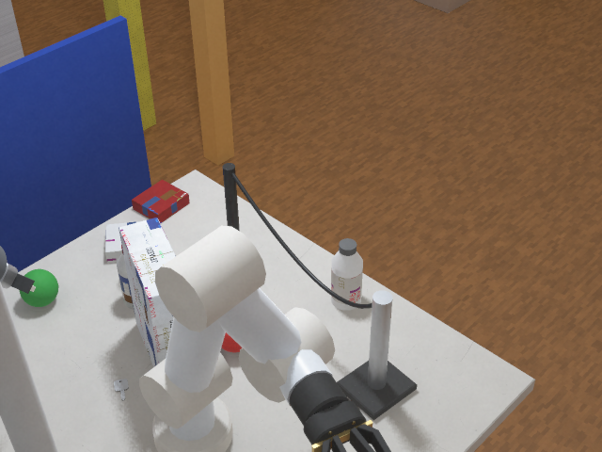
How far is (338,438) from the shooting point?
1.114 m

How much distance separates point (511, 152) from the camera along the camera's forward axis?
9.669ft

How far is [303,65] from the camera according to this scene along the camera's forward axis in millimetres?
3387

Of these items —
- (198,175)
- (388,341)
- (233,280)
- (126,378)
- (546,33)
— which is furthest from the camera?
(546,33)

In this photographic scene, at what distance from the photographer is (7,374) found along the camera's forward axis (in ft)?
3.115

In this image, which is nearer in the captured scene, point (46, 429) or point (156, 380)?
point (46, 429)

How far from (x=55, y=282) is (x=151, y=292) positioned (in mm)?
344

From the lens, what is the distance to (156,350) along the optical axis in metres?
1.364

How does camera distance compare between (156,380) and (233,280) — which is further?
(156,380)

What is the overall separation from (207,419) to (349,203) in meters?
1.511

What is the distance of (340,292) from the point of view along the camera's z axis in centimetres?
154.2

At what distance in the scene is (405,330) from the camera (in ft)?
5.019

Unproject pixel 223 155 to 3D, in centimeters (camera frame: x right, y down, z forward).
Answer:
(-25.2, -22.7, 289.7)

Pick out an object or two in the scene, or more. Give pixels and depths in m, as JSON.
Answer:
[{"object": "box", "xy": [161, 201], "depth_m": 1.764}]

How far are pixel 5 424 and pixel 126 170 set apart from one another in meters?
1.039

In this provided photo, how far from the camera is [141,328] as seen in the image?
1.485 m

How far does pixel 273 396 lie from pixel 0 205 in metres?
0.848

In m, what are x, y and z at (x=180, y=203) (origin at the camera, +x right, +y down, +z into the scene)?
(-0.240, -0.044, 1.774)
